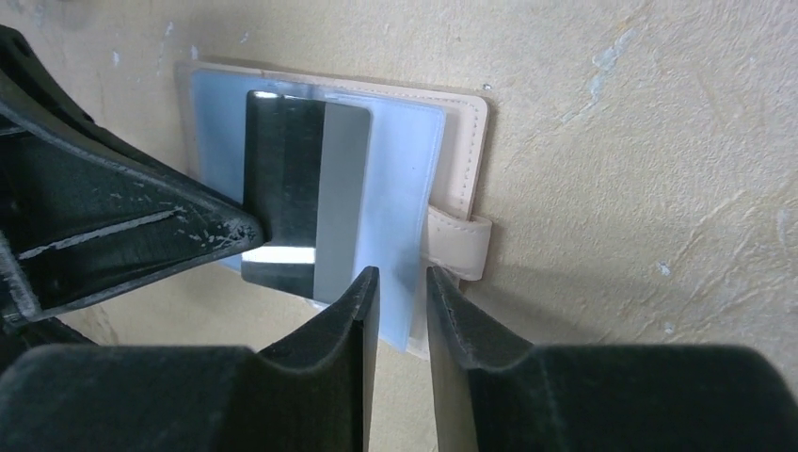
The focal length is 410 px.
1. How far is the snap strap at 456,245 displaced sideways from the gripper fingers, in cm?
2.0 cm right
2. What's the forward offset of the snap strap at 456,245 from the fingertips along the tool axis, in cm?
0.7 cm
